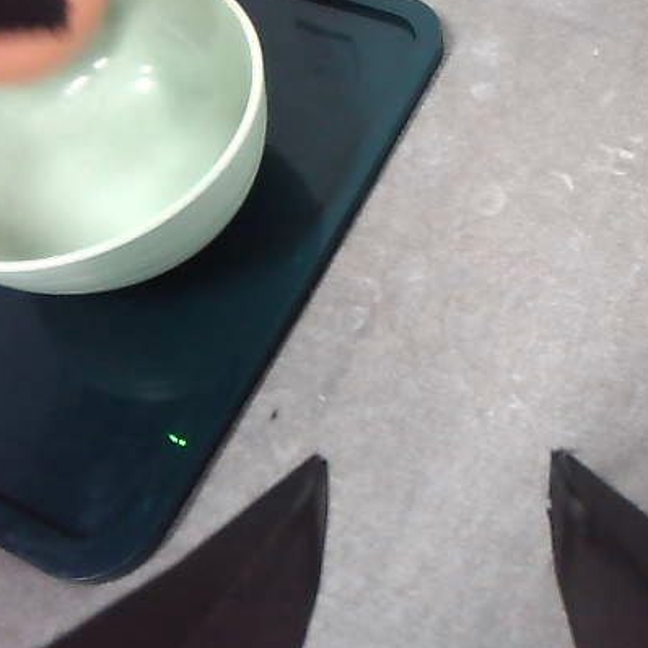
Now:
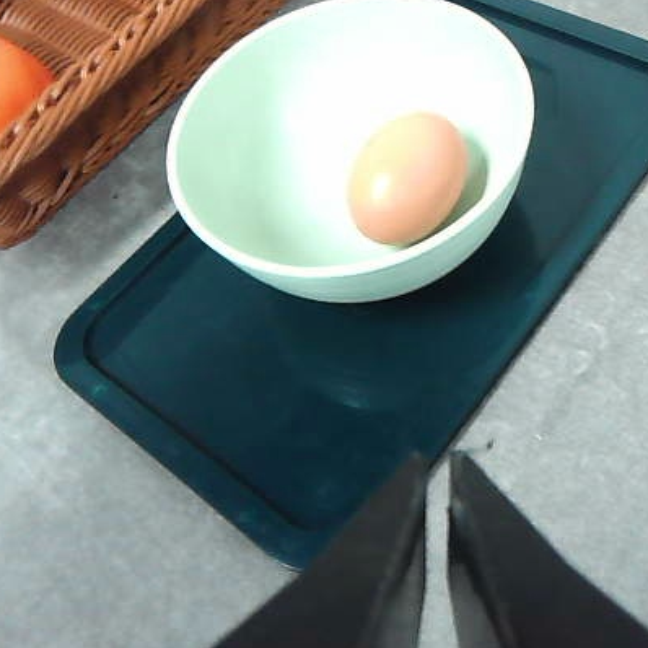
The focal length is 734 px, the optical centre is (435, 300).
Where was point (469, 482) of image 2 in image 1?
on the gripper
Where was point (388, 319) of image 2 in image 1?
[155, 305]
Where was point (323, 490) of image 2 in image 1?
[100, 494]
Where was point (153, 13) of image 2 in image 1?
out of view
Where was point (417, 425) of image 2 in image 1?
[195, 408]
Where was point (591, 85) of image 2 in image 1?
[343, 41]
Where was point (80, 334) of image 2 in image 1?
out of view
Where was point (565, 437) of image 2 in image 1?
[348, 393]
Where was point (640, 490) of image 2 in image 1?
[423, 431]
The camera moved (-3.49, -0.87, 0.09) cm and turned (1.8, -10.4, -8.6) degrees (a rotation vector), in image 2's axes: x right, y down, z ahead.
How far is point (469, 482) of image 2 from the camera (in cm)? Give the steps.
Match in image 1: it moves with the camera, so can't triangulate
Estimated depth ≈ 11.2 cm
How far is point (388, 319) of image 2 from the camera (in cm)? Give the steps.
Match in image 1: (155, 305)
Lens distortion: small
Corrected for the turn = (155, 305) rotated by (-1.8, 10.4, 8.6) degrees = (299, 297)
Parallax in x = 299 - 388 = -89 px
Pixels from centre = 299 - 435 = -136 px
Depth = (focal length · move right - pixels from centre · move ahead) / parallax = (734 · (-3.49) - (-136) · 0.09) / (-89) = (-2561.66 - (-12.24)) / (-89) = -2549.42 / (-89) = 28.6 cm
